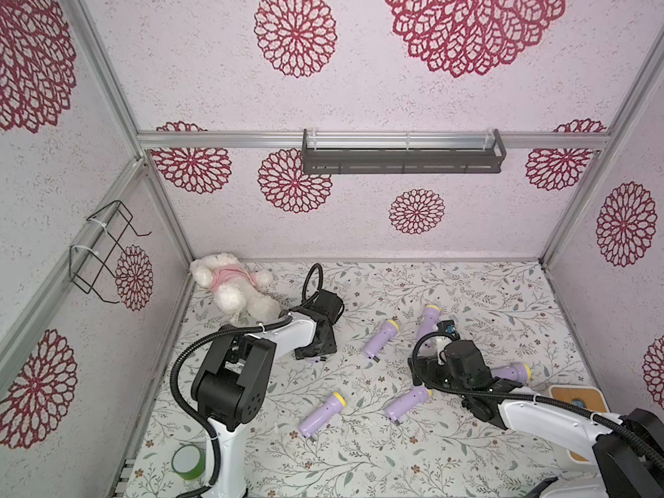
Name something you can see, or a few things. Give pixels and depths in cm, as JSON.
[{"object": "purple flashlight", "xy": [336, 402], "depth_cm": 88.9}]
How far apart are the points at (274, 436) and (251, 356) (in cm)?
40.5
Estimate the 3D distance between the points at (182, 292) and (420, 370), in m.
0.826
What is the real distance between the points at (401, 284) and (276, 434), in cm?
56.8
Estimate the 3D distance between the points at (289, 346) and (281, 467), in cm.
34.5
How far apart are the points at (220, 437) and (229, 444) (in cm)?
1.8
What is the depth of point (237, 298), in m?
0.927
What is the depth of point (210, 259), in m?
1.101
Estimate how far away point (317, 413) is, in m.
0.889
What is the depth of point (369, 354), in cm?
98.8
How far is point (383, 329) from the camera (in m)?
1.037
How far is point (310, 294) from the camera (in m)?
1.147
